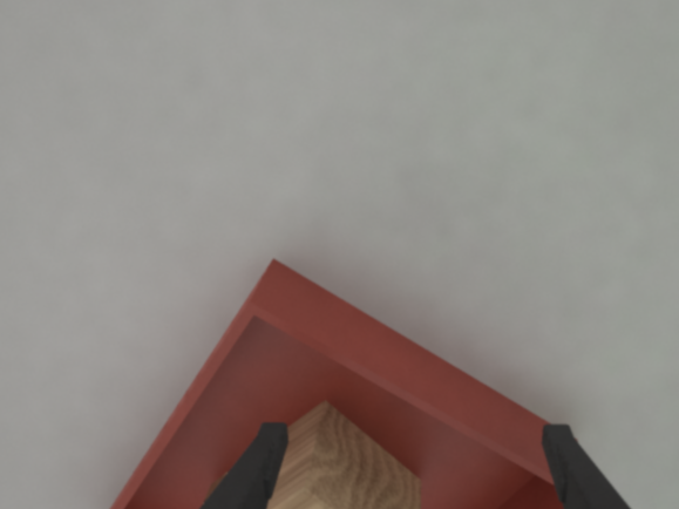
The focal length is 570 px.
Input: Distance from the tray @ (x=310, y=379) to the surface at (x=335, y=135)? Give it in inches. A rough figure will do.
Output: 3 in
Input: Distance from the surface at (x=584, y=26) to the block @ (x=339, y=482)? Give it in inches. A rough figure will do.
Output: 5 in
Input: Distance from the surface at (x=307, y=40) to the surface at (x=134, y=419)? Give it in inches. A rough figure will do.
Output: 6 in
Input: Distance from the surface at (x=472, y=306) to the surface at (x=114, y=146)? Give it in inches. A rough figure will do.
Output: 4 in
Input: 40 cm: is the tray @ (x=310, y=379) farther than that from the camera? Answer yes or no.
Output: no
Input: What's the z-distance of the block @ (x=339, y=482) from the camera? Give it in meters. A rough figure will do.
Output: 0.16 m
